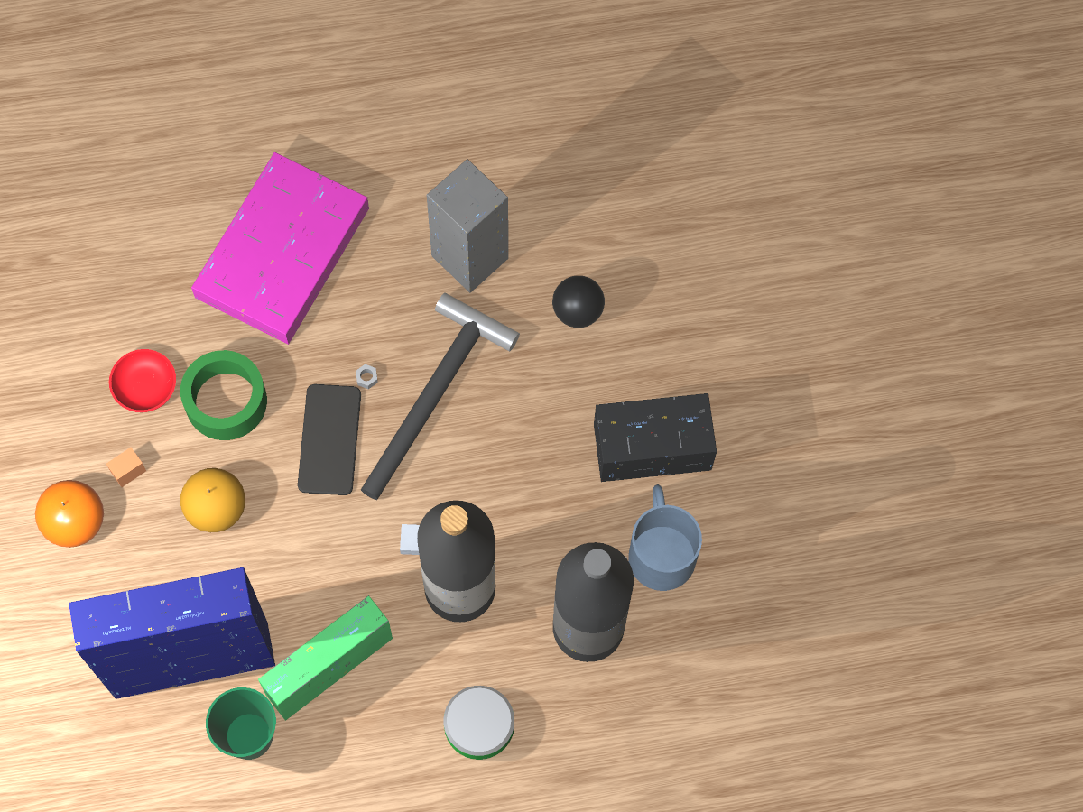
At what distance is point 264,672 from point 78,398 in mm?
431

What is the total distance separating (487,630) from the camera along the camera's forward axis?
2.821 meters

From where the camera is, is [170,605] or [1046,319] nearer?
[170,605]

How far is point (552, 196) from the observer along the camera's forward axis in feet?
9.867

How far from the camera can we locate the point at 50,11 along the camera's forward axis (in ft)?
10.120

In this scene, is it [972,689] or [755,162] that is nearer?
[972,689]

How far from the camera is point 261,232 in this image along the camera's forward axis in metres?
2.944

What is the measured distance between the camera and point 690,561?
275.8cm

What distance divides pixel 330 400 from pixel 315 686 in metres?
0.379

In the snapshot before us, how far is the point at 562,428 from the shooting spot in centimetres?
290.6

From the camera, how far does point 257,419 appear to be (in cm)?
288.5

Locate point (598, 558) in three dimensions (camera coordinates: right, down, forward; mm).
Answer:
(63, 168, 2530)

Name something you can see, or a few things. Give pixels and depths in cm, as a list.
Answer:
- box (281, 248): 293.8 cm
- phone (329, 439): 288.8 cm

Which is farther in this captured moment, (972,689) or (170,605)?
(972,689)

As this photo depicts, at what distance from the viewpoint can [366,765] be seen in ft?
9.074

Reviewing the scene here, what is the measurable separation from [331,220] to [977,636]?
96.7 cm

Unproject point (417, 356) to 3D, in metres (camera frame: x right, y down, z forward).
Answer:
(-0.158, -0.063, 2.934)

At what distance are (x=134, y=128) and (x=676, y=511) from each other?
2.922 ft
